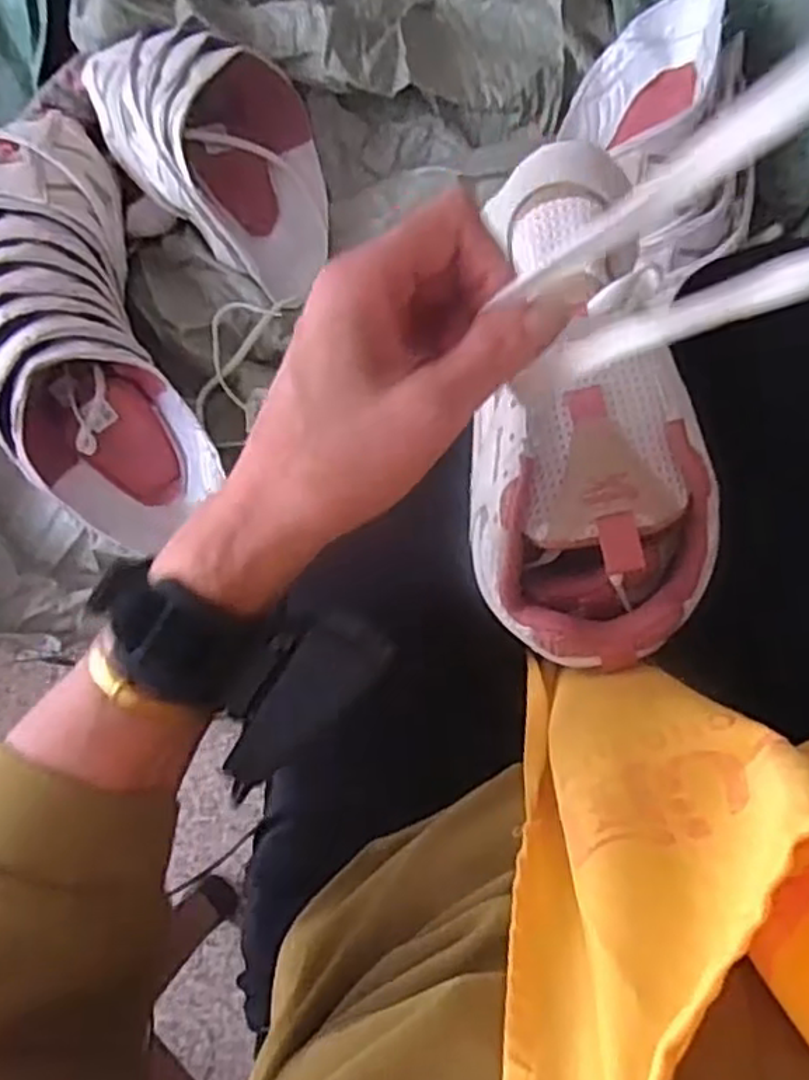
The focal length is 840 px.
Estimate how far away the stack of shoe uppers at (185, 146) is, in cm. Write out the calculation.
Opposite edges: (88, 56), (323, 267)
Actual size ≈ 27.6 cm
Size in pixels = √((323 − 88)² + (267 − 56)²) = 316 px
Depth = focal length × actual size / size in pixels = 840 × 27.6 / 316 = 73.4 cm
